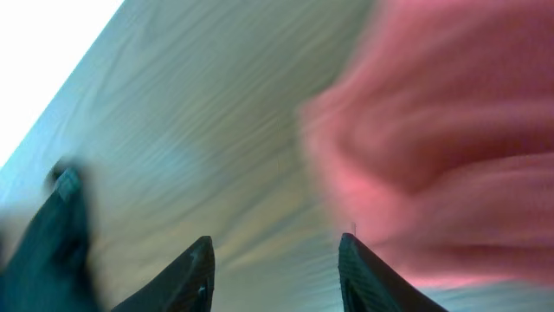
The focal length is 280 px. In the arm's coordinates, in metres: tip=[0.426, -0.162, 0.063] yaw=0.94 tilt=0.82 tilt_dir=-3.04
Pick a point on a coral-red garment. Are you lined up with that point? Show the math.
Coral-red garment: at (429, 125)
Spot straight below the gripper: (350, 235)
Offset right in the image ≈ 0.042 m
Offset up in the image ≈ 0.054 m
Image right, in the arm's axes = (cos(yaw), sin(yaw)) = (cos(0.94), sin(0.94)) = (0.590, 0.808)
Image up, in the arm's axes = (-sin(yaw), cos(yaw)) = (-0.808, 0.590)
Move = offset right · image right + offset up · image up = 0.042 · (0.590, 0.808) + 0.054 · (-0.808, 0.590) = (-0.019, 0.066) m
New position = tip + move = (0.426, -0.162) + (-0.019, 0.066) = (0.407, -0.096) m
Length of the move = √((-0.019)² + 0.066²) = 0.069 m
Lined up (within 0.02 m)? 0.069 ≥ 0.02, so no
